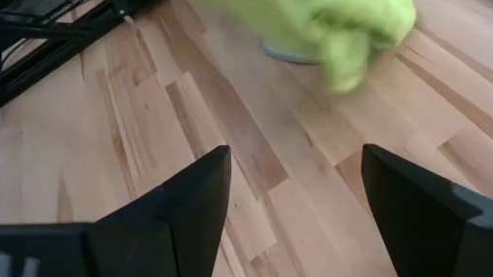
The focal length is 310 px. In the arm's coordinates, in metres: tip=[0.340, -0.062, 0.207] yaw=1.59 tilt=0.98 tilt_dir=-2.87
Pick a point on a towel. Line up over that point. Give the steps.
Towel: pixel (332, 16)
Going straight down, the gripper lands at: (367, 249)
Gap right in the image ≈ 0.010 m (measured in the arm's xy plane; from this camera angle, the point appears left of the landing spot)
Gap up in the image ≈ 0.175 m
Image right, in the arm's axes = (cos(yaw), sin(yaw)) = (cos(1.59), sin(1.59)) = (-0.019, 1.000)
Image up, in the arm's axes = (-sin(yaw), cos(yaw)) = (-1.000, -0.019)
Move = gap right × image right + gap up × image up = 0.010 × (-0.019, 1.000) + 0.175 × (-1.000, -0.019) = (-0.175, 0.007) m
New position = tip + move = (0.340, -0.062) + (-0.175, 0.007) = (0.165, -0.055) m
Length of the move = √((-0.175)² + 0.007²) = 0.175 m
Lined up before the move (within 0.02 m)? 0.175 ≥ 0.02, so no
